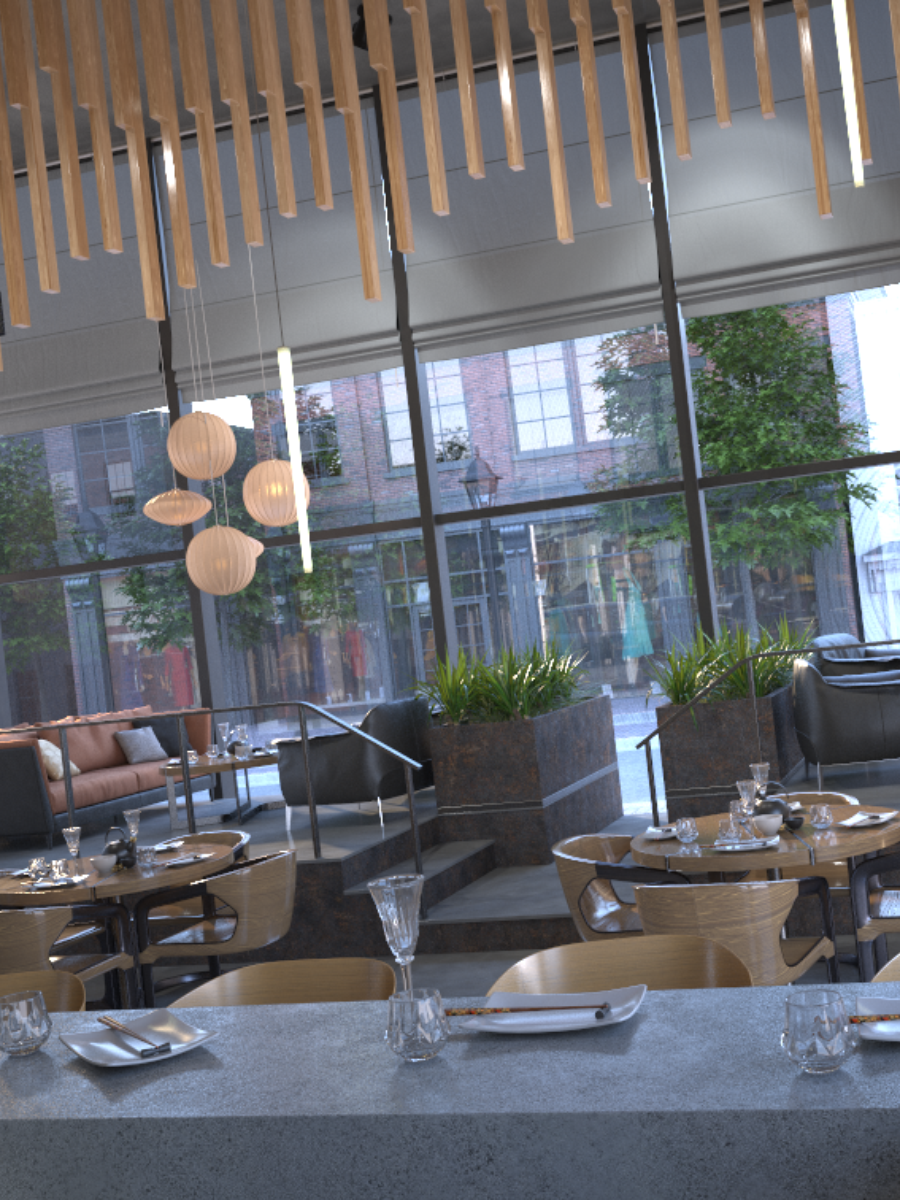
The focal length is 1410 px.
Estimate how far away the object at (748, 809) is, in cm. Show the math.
Opposite edges: (745, 779), (751, 838)
True size ≈ 22.4 cm
Size in the image = √((751 - 745)² + (838 - 779)²) = 59 px
Distance = focal length · true size / size in the image = 1410 · 22.4 / 59 = 535.3 cm
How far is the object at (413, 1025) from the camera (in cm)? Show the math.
Opposite edges: (417, 989), (417, 1061)
True size ≈ 9.9 cm
Size in the image = 1061 - 989 = 72 px
Distance = focal length · true size / size in the image = 1410 · 9.9 / 72 = 193.9 cm
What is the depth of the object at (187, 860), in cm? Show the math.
Opposite edges: (153, 864), (216, 851)
True size ≈ 29.1 cm
Size in the image = √((216 - 153)² + (864 - 851)²) = 64 px
Distance = focal length · true size / size in the image = 1410 · 29.1 / 64 = 641.1 cm
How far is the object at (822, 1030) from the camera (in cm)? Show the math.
Opposite edges: (817, 988), (817, 1073)
True size ≈ 10.4 cm
Size in the image = 1073 - 988 = 85 px
Distance = focal length · true size / size in the image = 1410 · 10.4 / 85 = 172.5 cm
